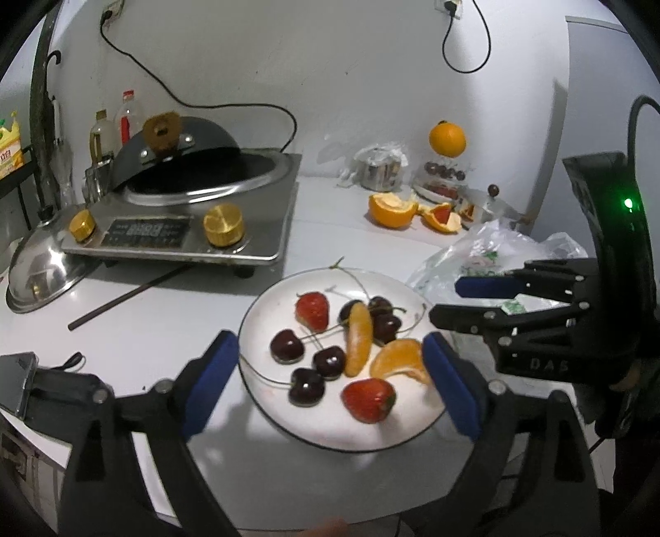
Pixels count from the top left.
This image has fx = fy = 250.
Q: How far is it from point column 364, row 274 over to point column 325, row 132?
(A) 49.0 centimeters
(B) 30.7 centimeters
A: A
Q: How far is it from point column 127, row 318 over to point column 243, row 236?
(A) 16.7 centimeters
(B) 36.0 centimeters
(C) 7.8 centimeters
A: A
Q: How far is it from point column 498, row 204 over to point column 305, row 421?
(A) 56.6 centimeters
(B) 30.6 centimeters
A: A
